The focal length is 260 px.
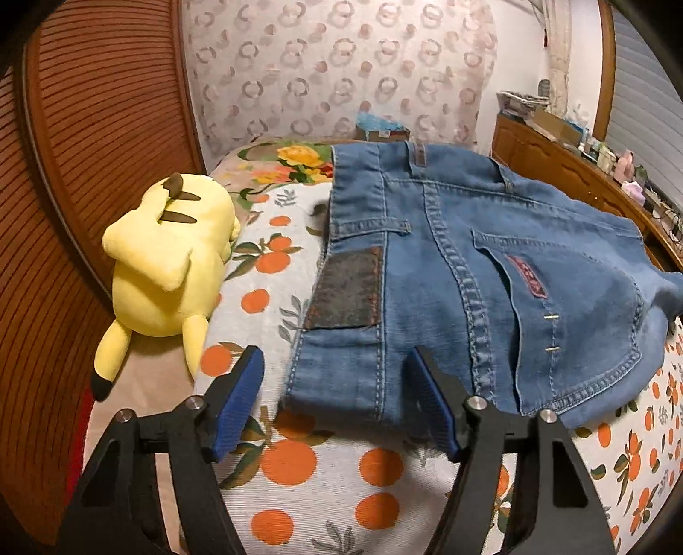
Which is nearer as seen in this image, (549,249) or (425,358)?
(425,358)

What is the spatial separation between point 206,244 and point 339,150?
36.6cm

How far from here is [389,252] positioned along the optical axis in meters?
0.166

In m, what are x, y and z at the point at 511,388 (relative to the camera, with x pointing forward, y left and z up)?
(0.106, -0.091, -0.052)

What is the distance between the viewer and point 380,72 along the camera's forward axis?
1.371 m

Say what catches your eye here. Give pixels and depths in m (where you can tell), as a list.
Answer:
- back pocket (568, 308)
- yellow plush toy (167, 273): 0.332 m
- orange-print sheet (325, 470): 0.101 m
- slatted wooden door (86, 128)
- jeans (461, 273): 0.139 m

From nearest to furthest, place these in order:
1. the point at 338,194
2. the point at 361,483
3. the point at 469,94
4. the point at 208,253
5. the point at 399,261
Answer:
the point at 361,483
the point at 399,261
the point at 338,194
the point at 208,253
the point at 469,94

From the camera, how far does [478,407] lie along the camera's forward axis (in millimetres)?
68

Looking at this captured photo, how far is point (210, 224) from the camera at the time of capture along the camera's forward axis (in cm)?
49.6

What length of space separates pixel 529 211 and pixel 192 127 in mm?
1138

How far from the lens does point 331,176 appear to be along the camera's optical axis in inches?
35.47

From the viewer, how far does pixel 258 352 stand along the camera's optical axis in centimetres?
11.1

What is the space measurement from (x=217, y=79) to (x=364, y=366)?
2.088 m

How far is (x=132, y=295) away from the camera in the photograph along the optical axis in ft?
1.079

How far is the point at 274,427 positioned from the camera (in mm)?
115

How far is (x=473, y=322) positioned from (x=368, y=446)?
79 mm

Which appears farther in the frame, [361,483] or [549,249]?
[549,249]

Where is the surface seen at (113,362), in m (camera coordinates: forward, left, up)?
(0.330, 0.387, -0.135)
